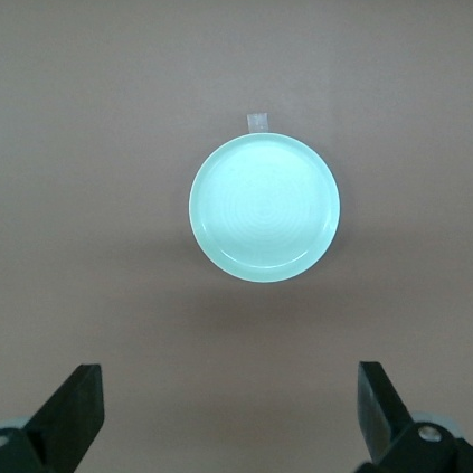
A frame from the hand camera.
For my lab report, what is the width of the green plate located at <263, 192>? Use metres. 0.185 m
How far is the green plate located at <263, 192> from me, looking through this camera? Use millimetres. 543 mm
